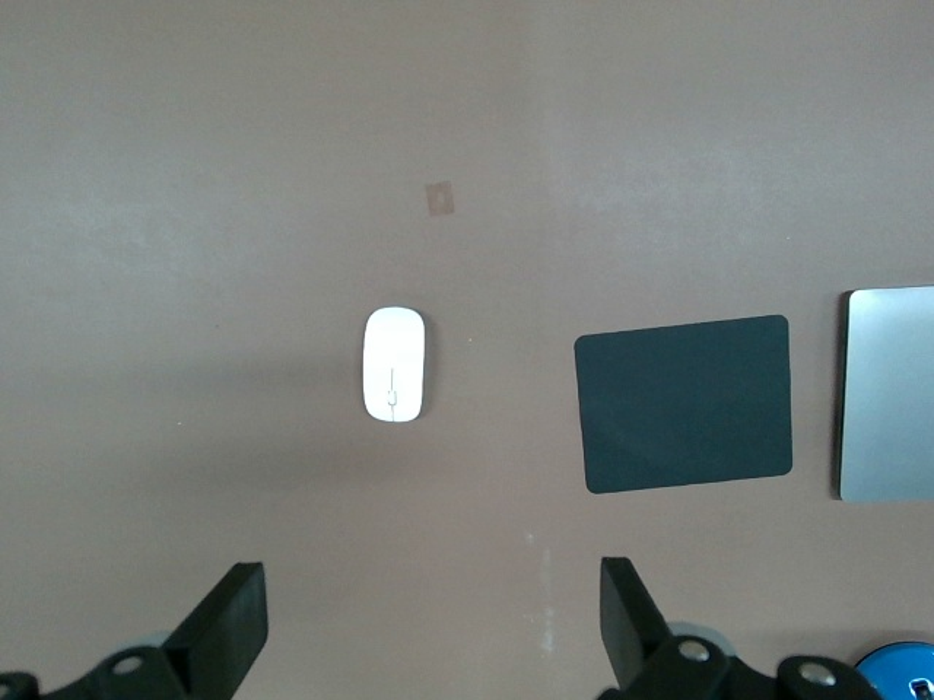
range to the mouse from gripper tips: 0.391 metres
